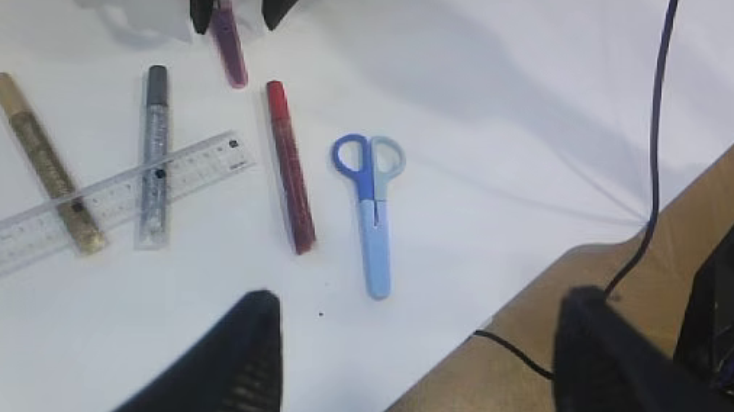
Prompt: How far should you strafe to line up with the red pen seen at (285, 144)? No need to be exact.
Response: 3 inches to the left

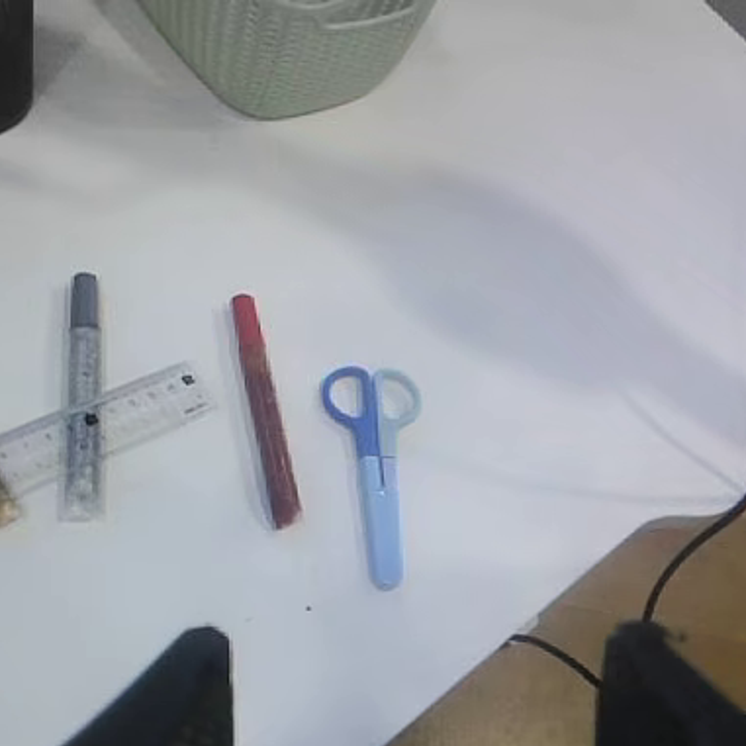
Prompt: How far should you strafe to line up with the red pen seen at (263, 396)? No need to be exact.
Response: 3 inches to the left

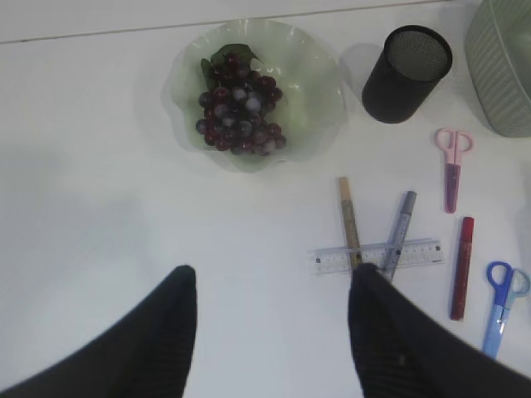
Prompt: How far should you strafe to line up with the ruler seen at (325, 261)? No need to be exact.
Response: 3 inches to the right

